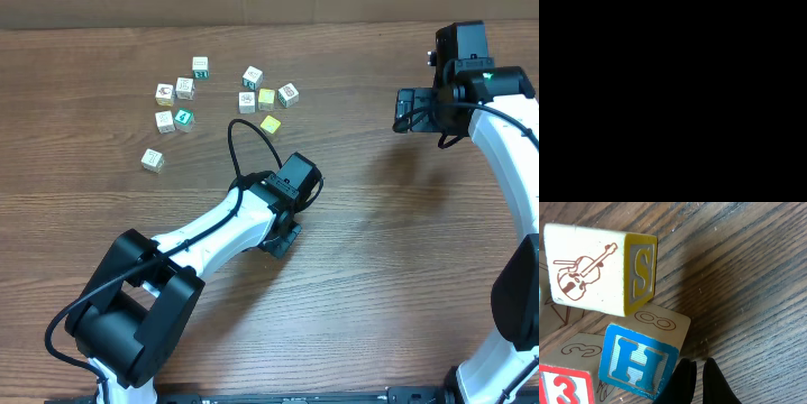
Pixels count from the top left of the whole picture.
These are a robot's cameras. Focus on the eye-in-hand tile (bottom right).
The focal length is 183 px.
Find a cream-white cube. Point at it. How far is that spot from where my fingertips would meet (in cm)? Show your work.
Where the fingertips would meet: pixel (691, 368), depth ≈ 9.5 cm
Cream-white cube: pixel (585, 272), depth ≈ 6.4 cm
Ahead = object depth - fingertip depth = 6.4 - 9.5 = -3.1 cm
Right of the fingertips ≈ -3.7 cm
Down from the fingertips ≈ -4.5 cm
Distance = sqrt(ahead^2 + right^2 + down^2) = sqrt((-3.1)^2 + (-3.7)^2 + (-4.5)^2) = 6.6 cm
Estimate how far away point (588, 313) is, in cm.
10.6
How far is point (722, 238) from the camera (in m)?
0.083
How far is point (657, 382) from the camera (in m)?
0.075
